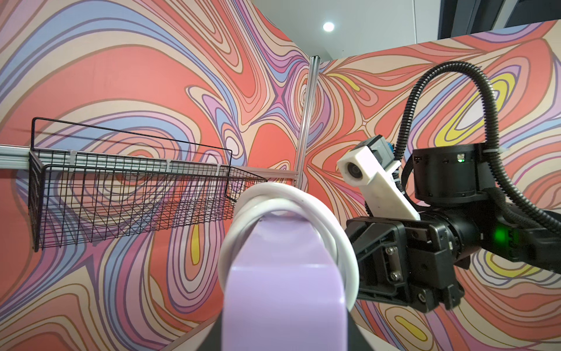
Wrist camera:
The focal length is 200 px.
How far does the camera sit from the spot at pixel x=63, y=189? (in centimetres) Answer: 34.7 centimetres
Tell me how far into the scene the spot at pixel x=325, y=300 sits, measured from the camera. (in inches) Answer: 2.1 inches
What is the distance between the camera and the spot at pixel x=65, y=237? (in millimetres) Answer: 358 millimetres
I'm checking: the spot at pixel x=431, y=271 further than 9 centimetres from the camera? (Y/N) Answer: Y
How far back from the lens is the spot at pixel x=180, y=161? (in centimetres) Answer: 46.5 centimetres
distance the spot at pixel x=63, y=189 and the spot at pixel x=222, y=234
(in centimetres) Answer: 40.6 centimetres
